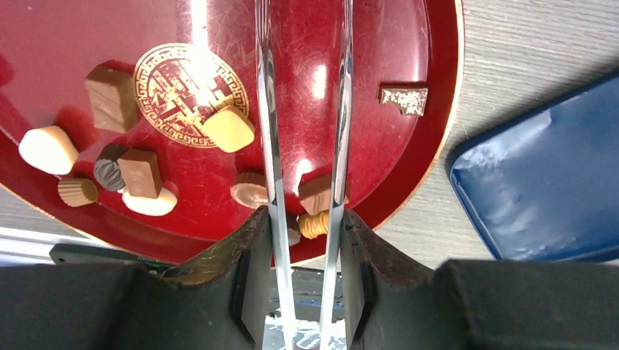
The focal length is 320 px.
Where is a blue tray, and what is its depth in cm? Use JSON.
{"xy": [533, 171], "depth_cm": 22.1}
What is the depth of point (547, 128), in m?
0.20
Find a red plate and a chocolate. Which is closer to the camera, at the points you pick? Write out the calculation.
Red plate: pixel (63, 36), depth ~ 17.3 cm
Chocolate: pixel (138, 160), depth ~ 20.9 cm
Comparison: 17.3 < 20.9
Closer to the camera: red plate
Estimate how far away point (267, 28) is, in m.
0.16
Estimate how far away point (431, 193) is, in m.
0.24
